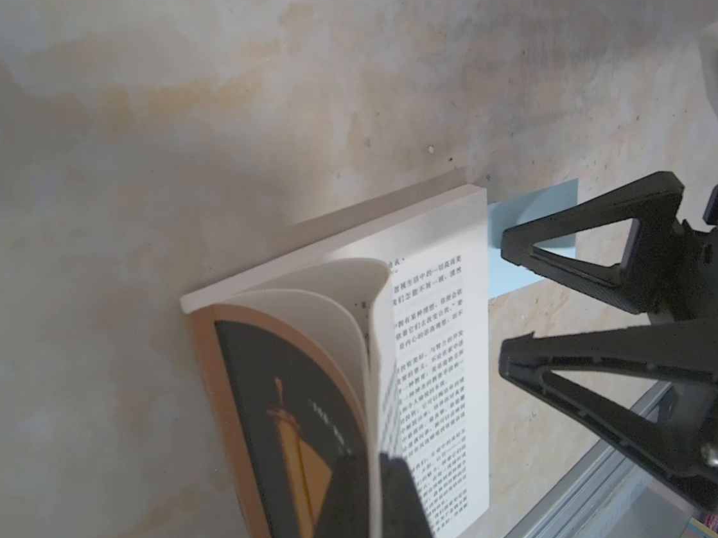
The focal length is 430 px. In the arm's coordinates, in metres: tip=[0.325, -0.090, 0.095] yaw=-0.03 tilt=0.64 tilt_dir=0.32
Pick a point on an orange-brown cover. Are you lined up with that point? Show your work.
Orange-brown cover: pixel (260, 403)
Where the gripper would land if it went straight down: (246, 334)
Error right in the picture ≈ 0.001 m
Error up in the picture ≈ -0.021 m
Picture right, in the arm's axes = (cos(yaw), sin(yaw)) = (cos(-0.03), sin(-0.03)) = (1.000, -0.030)
Picture up, in the arm's axes = (-sin(yaw), cos(yaw)) = (0.030, 1.000)
Move = error right × picture right + error up × picture up = 0.001 × (1.000, -0.030) + (-0.021) × (0.030, 1.000) = (0.000, -0.021) m
Target = tip + move = (0.325, -0.090) + (0.000, -0.021) = (0.325, -0.111) m
Distance to move = √(0.000² + (-0.021)²) = 0.021 m
Lined up (within 0.02 m)? 0.021 ≥ 0.02, so no
